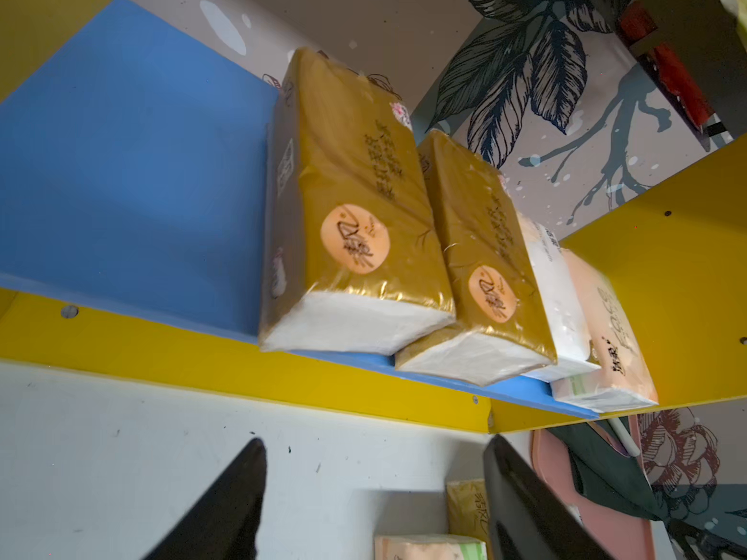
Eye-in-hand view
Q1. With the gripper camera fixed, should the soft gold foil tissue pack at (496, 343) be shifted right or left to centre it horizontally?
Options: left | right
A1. left

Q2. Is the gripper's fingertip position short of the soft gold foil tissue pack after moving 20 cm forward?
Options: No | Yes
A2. No

